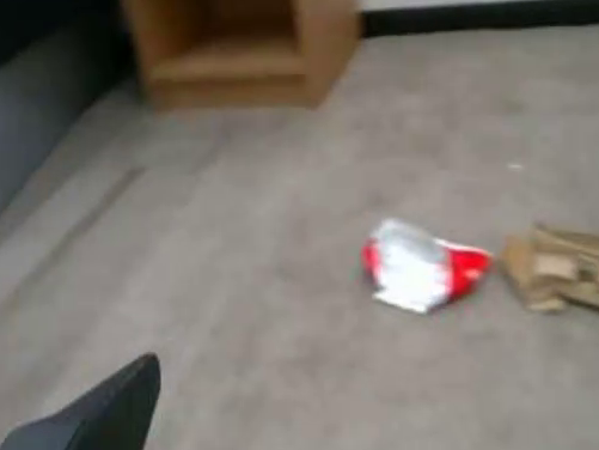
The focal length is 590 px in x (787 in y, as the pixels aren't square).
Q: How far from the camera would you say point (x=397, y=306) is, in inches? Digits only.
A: 28.3
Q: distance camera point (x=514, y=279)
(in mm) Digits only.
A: 681
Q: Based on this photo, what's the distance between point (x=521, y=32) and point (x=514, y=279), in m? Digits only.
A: 0.732
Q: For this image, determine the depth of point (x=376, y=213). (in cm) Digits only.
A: 87.8
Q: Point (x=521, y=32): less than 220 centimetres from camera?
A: Yes
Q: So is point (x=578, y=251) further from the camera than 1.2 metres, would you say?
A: No
